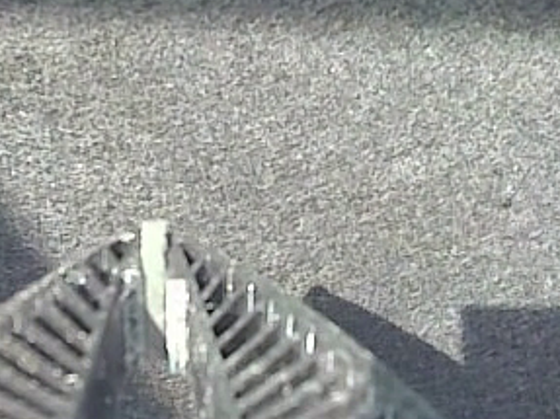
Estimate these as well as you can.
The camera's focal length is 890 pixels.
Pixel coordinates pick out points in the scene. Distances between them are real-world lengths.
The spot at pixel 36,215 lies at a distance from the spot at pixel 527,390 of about 12.5 cm.
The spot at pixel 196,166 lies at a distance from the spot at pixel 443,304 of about 6.8 cm.
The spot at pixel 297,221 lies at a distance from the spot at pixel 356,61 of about 4.0 cm.
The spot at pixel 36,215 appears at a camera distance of 20.5 cm.
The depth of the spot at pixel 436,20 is 19.4 cm.
